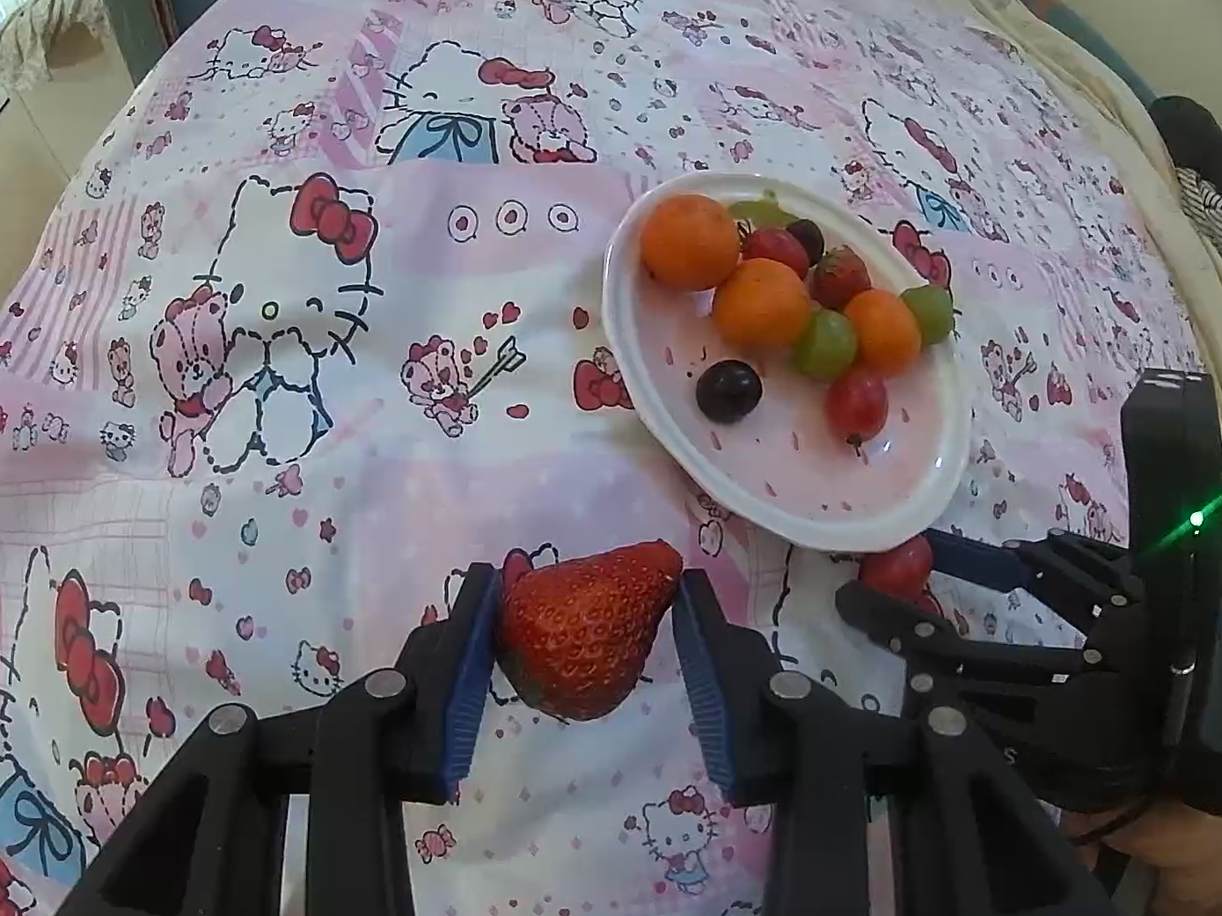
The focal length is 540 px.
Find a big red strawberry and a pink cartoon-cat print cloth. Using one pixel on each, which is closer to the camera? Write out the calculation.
Big red strawberry: at (582, 626), depth ≈ 10.0 cm
Pink cartoon-cat print cloth: at (274, 423), depth ≈ 17.9 cm
Compare the depths: 10.0 < 17.9
Answer: big red strawberry
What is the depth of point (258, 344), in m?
0.184
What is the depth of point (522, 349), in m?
0.212
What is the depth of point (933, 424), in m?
0.234
